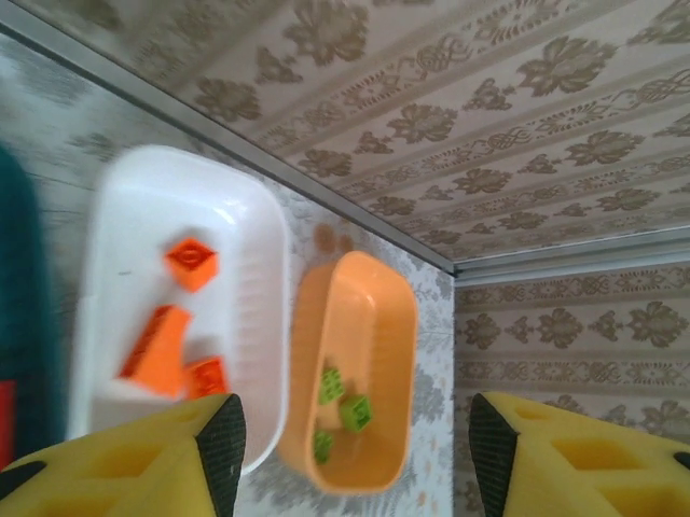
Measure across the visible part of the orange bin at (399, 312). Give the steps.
True span ≈ 24.3 cm
Edges: (337, 494), (367, 253)
Span in the image = √((367 - 337)² + (494 - 253)²) = 243 px
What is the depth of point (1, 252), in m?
0.27
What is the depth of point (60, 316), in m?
0.30
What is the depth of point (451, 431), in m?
0.69
